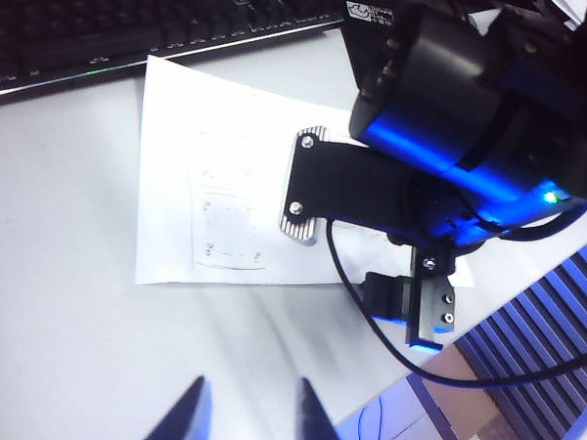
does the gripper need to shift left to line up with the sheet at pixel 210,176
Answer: yes
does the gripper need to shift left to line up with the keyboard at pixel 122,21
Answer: yes
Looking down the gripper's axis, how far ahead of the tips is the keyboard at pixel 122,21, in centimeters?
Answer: About 33.5 cm.
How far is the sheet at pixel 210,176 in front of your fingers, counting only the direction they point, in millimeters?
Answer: About 266 mm.
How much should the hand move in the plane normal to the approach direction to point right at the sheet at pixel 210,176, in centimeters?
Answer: Left by 6.3 cm, down by 7.6 cm.
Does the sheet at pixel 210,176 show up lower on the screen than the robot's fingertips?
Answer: No.
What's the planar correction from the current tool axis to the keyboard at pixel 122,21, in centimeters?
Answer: Left by 13.9 cm, up by 3.4 cm.
